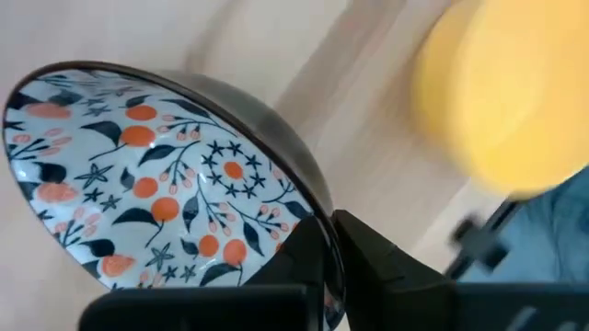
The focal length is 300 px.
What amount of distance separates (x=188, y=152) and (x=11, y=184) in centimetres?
8.2

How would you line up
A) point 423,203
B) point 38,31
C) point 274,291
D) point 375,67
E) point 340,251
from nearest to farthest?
point 274,291, point 340,251, point 38,31, point 375,67, point 423,203

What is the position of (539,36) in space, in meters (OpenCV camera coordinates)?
(0.121, -0.066, 0.147)

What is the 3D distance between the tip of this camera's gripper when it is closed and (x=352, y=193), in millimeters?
79

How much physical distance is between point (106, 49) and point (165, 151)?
0.050m

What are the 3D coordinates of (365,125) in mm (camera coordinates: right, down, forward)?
(40, -25, 172)

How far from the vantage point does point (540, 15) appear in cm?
14.2

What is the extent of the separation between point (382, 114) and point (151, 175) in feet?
0.414

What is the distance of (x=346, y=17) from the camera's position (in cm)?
15.0

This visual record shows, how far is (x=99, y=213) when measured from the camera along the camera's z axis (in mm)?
126

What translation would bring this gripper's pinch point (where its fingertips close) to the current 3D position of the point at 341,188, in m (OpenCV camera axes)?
(0.017, -0.007, 0.072)

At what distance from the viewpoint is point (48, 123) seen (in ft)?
0.342

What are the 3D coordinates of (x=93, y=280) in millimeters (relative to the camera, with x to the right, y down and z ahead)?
(-110, 61, 159)

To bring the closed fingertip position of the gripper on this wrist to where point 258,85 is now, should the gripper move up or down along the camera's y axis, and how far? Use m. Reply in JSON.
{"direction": "up", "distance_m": 0.060}

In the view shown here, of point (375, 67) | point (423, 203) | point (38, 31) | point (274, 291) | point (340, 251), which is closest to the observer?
point (274, 291)

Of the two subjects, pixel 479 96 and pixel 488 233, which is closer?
pixel 479 96

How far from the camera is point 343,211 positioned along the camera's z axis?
0.105 meters

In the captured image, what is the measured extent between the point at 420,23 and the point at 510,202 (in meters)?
0.157

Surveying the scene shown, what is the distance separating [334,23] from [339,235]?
11.1 centimetres

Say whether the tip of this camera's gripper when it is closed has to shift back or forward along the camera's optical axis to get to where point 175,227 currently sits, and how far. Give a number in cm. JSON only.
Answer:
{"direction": "forward", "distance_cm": 3.0}

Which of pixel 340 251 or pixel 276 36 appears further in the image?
pixel 276 36

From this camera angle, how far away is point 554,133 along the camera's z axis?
0.158 m

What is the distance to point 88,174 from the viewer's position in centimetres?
12.0

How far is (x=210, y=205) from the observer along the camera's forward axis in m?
0.142

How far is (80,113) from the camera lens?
0.107 m

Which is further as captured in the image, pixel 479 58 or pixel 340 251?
pixel 479 58
